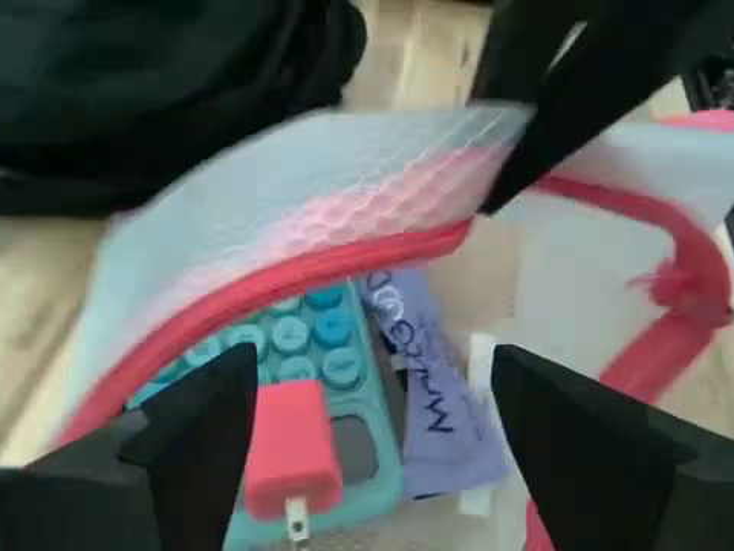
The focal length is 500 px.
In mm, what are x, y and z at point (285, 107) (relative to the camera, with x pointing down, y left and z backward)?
(-95, 47, -279)

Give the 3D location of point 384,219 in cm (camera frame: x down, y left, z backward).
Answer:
(-0.9, -0.3, -8.0)

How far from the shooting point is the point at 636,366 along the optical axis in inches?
6.21

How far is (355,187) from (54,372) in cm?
22.4

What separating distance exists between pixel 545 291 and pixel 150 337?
24.7cm

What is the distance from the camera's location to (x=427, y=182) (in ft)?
0.270

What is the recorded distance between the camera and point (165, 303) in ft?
0.280

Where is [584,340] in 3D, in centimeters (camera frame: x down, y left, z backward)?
(3.5, -11.6, -27.2)

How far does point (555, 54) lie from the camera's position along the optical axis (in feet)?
0.283

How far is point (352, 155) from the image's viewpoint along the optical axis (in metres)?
0.082

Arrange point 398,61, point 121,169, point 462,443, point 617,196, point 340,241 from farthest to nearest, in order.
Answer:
1. point 398,61
2. point 121,169
3. point 462,443
4. point 617,196
5. point 340,241

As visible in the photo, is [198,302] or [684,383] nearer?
[198,302]

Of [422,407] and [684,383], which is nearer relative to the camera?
[422,407]

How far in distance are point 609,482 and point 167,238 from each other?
0.270 ft

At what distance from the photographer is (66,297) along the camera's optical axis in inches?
10.09

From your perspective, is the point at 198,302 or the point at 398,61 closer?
the point at 198,302

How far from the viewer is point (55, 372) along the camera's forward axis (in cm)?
23.3

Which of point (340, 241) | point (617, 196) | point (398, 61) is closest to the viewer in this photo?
point (340, 241)

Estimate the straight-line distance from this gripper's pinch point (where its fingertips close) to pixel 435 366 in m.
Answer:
0.111

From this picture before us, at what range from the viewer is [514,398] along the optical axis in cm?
9.8

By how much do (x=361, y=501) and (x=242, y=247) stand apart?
0.148 meters

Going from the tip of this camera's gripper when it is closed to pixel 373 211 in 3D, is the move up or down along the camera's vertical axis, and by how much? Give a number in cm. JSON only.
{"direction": "up", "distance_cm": 3.0}

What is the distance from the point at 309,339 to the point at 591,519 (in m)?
0.157

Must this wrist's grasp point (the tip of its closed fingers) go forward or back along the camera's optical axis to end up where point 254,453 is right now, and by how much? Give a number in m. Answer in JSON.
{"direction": "forward", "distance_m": 0.059}

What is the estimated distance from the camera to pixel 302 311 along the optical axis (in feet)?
0.756

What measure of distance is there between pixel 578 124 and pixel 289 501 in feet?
0.483

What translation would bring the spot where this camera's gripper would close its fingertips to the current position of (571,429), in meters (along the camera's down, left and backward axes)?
(0.004, -0.029, 0.030)
